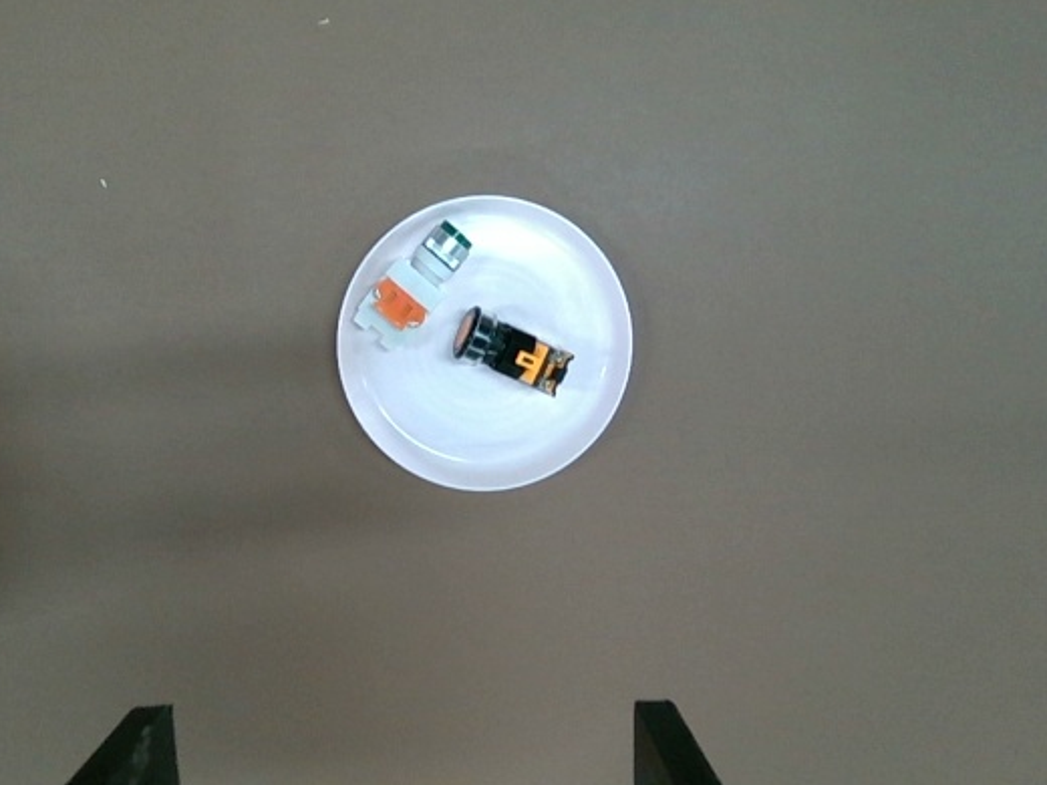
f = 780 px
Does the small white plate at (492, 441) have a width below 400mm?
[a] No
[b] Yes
b

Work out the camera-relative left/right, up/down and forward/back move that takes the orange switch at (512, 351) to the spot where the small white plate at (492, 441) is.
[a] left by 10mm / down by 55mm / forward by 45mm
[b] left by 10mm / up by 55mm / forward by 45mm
a

